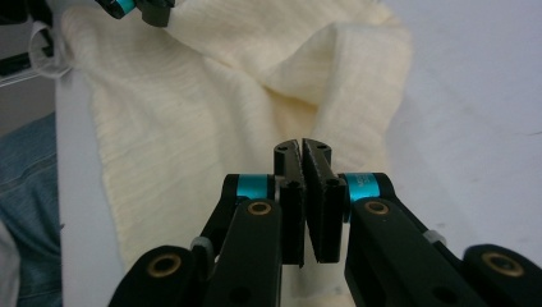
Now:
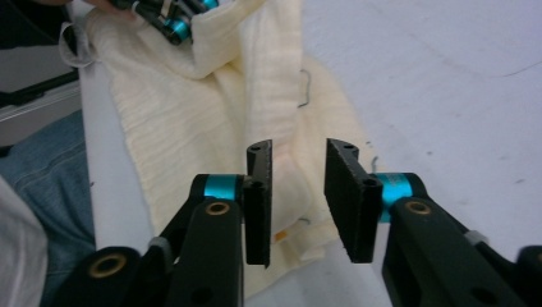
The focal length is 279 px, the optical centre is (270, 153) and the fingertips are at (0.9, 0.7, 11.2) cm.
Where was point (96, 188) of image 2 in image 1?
[66, 231]
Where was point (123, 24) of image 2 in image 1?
[104, 26]
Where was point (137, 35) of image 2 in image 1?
[120, 38]
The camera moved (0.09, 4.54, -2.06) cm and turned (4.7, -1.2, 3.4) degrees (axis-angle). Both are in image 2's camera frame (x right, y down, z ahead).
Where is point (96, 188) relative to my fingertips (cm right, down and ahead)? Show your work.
In image 1: (66, 231)
Lens distortion: small
Corrected for the turn = (66, 231) rotated by (-4.7, 1.2, -3.4) degrees = (75, 267)
Shift in y = 267 − 188 = 79 px
Pixels from centre = 267 − 153 = 114 px
Depth = (focal length × move down − pixels from centre × move ahead) ÷ shift = (279 × 4.54 − 114 × (-2.06)) ÷ 79 = (1266.66 − (-234.84)) ÷ 79 = 1501.5 ÷ 79 = 19.0 cm
Right of the camera ≈ -12.0 cm
Down from the camera ≈ 2.5 cm
From the fingertips = (right, down, depth) − fingertips = (-12.0, 2.5, 19.0) − (0.9, 0.7, 11.2) = (-12.9, 1.8, 7.8) cm
If I closed now, would that point be between the fingertips? no
